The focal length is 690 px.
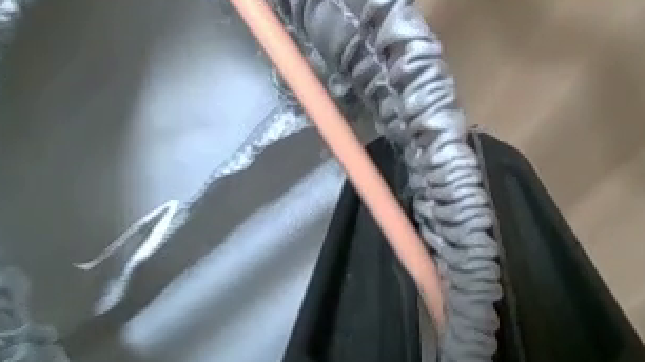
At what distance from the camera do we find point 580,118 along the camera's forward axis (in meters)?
0.638

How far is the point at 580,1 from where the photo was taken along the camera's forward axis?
22.90 inches

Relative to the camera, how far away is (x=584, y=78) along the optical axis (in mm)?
615

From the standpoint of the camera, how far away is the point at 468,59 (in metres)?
0.682
